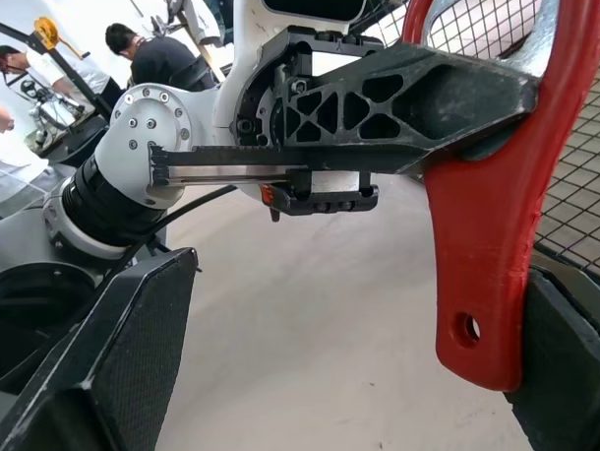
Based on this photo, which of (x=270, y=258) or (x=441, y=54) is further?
(x=270, y=258)

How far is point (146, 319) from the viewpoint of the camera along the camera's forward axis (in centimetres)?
7.0

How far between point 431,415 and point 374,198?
0.093 m

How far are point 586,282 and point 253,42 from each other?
0.130m

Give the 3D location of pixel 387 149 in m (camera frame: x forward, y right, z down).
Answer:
(0.074, 0.017, -0.015)

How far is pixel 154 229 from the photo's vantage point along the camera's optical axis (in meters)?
0.266

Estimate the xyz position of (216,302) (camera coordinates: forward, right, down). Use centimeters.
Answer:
(28.6, -6.1, 5.7)

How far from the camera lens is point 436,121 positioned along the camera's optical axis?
68 mm

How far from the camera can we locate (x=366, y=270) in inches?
9.50

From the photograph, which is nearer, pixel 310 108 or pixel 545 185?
pixel 545 185

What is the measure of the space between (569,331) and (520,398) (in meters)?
0.021

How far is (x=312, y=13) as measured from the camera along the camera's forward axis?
14.3 cm

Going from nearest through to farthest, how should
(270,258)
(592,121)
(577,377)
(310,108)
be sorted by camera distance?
(577,377), (310,108), (592,121), (270,258)

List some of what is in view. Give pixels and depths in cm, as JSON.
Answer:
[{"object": "handle", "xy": [486, 283], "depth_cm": 7.0}]

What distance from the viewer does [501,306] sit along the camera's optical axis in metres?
0.070

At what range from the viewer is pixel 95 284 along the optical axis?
0.263 meters

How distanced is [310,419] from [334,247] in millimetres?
120

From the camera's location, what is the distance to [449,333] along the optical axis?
7.9cm
